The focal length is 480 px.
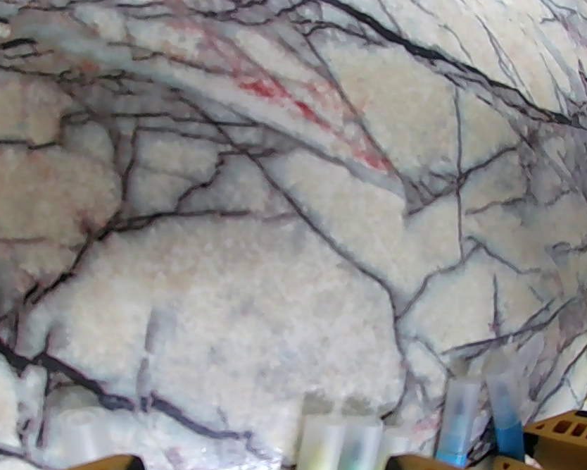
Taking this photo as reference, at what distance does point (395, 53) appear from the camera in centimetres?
18.2

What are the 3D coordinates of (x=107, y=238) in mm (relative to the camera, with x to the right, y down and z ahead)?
(-55, 1, 133)

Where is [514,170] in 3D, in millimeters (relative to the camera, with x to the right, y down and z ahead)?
(113, -33, 218)

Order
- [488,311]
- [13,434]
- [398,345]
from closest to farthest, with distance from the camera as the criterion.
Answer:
1. [13,434]
2. [398,345]
3. [488,311]

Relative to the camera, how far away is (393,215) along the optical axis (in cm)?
18.1

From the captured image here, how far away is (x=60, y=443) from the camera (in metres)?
0.125

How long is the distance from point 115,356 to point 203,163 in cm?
6.7

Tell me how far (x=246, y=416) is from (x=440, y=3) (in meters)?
0.198

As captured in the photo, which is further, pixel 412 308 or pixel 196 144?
pixel 412 308

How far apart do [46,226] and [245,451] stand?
0.102 metres

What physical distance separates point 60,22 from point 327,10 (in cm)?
9.8

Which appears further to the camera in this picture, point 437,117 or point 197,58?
point 437,117

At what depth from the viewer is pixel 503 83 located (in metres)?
0.216

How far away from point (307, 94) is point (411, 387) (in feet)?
0.412

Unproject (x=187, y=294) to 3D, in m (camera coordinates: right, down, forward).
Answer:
(-0.033, 0.019, 0.145)

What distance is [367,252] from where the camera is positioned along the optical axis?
0.575 ft

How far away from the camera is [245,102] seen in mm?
152

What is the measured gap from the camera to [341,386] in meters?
0.172

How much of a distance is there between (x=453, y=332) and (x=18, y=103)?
0.192 meters

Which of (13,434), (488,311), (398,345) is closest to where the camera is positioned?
(13,434)

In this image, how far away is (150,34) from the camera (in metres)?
0.137

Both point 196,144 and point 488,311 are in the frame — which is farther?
point 488,311

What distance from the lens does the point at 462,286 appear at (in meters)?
0.201
